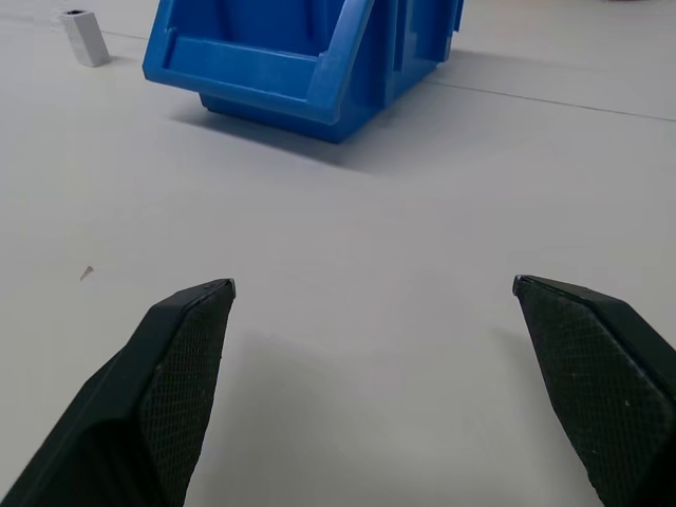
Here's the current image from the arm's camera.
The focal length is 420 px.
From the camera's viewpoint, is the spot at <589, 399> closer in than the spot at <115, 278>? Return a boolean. True
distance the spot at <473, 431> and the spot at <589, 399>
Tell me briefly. My estimate is 0.034 m.
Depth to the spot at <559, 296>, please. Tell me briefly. 0.084 m from the camera.
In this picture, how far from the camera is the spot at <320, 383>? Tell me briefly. It's about 0.109 m away.
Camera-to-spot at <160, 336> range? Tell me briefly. Its depth is about 0.069 m.
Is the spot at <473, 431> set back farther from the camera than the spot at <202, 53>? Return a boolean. False
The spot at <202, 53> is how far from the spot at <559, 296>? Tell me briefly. About 0.195 m.
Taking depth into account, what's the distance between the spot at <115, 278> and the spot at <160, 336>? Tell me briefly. About 0.092 m, straight-line.
